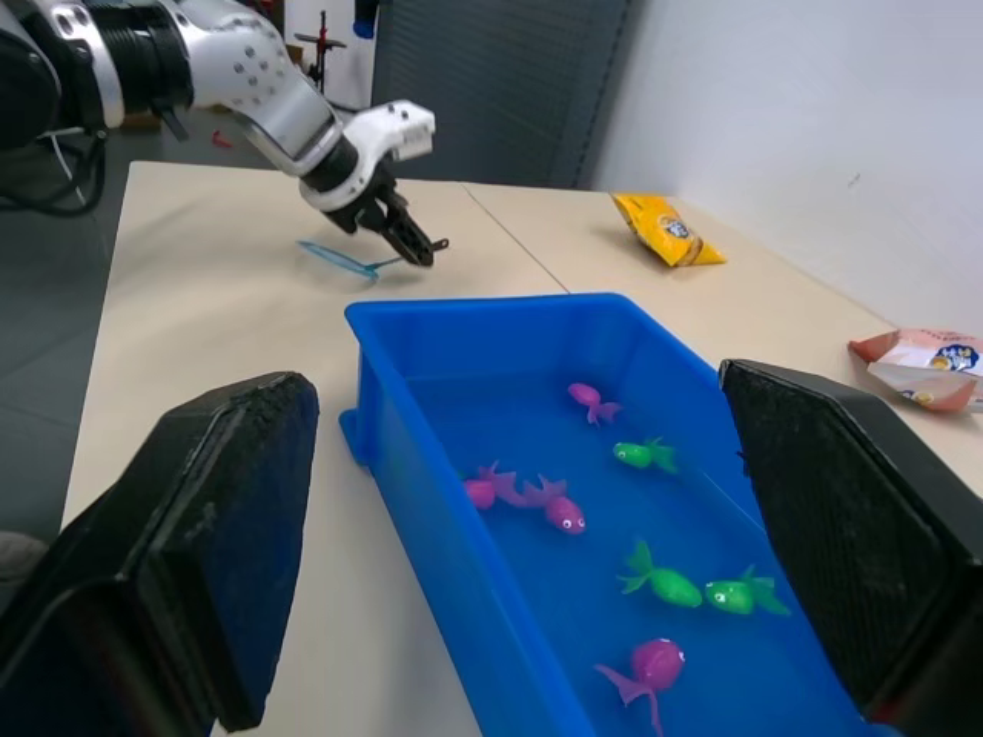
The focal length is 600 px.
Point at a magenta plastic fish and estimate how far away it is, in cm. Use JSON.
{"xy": [656, 660], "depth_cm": 23.3}
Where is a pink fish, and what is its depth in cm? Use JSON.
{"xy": [581, 392], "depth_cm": 38.3}
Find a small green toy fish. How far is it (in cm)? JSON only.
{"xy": [670, 584], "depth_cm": 26.8}
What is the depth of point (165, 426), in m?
0.071
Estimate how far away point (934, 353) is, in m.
0.492
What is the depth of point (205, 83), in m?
0.359
